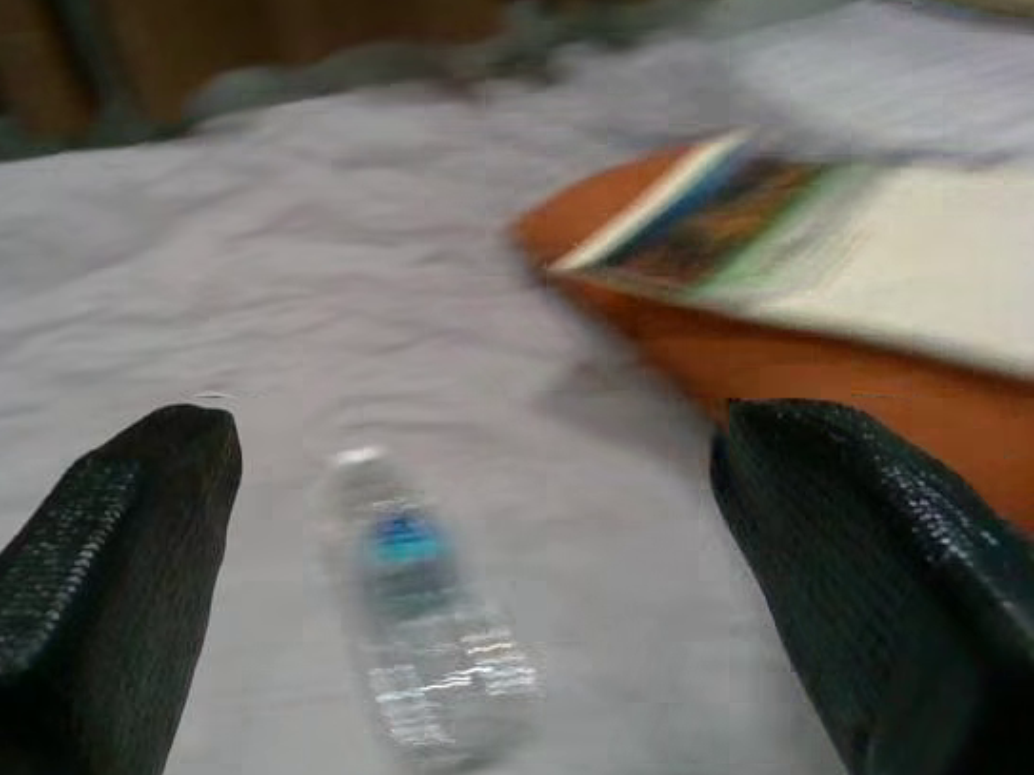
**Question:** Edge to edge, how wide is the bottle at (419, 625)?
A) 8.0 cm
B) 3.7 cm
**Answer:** A

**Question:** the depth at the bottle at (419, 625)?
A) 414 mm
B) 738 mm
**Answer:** A

